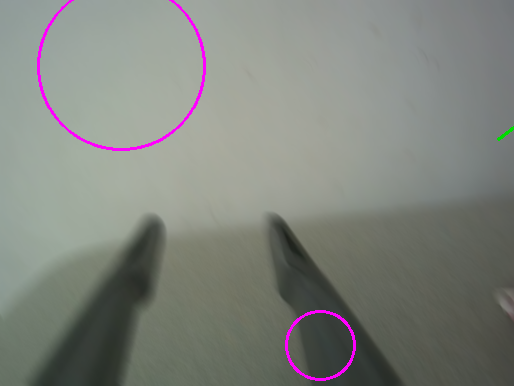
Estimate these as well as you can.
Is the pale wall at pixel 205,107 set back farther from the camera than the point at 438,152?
no

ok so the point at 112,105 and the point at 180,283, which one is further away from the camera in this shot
point at 112,105

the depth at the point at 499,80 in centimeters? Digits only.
42.4

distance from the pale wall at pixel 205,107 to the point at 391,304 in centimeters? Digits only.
33.9

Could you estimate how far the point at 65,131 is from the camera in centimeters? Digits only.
40.4

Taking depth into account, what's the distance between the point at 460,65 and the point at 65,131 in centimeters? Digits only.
62.9

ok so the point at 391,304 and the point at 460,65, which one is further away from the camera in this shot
point at 460,65

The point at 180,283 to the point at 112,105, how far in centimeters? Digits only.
29.2

